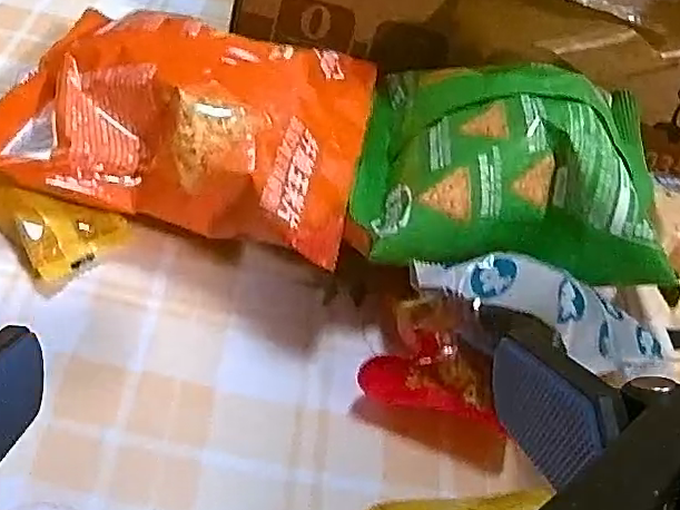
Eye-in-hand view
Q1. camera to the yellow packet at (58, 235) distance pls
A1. 28.7 cm

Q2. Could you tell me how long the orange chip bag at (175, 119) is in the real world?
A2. 13.0 cm

